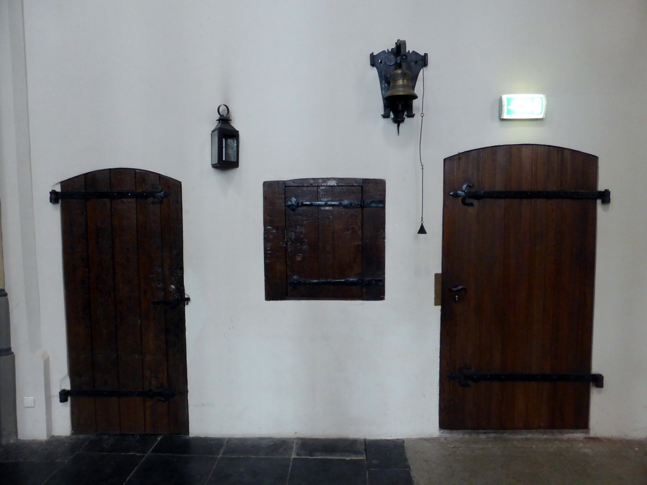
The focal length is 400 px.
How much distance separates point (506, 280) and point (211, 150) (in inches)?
79.8

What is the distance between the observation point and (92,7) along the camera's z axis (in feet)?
8.27

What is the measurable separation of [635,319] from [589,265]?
0.46m

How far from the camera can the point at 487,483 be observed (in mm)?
2182

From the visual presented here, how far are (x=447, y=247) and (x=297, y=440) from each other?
1571 millimetres

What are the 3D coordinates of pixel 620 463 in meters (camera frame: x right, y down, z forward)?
(1.74, 1.30, 2.34)

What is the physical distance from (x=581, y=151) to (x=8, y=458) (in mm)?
3993

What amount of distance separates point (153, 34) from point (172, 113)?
51 cm

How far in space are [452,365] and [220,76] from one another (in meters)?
2.37

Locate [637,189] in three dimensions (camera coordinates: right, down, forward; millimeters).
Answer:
(1956, -332, 2484)

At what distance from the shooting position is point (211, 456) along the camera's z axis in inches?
96.0

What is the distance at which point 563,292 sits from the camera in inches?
99.7

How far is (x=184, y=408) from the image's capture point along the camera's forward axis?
265 centimetres

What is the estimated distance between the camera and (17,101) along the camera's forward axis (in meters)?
2.54

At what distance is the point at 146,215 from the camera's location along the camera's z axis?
2.58 metres

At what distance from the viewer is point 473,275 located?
2.55m

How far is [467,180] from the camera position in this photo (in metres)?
2.51

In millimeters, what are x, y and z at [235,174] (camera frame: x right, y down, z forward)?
(-560, -434, 2553)
